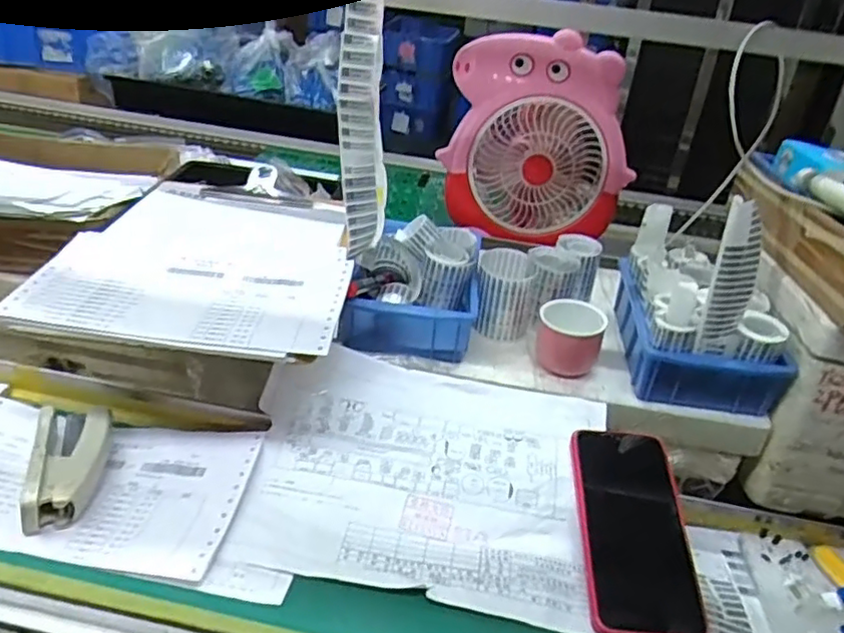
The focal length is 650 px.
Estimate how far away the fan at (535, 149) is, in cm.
87.5
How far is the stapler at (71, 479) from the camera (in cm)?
48.9
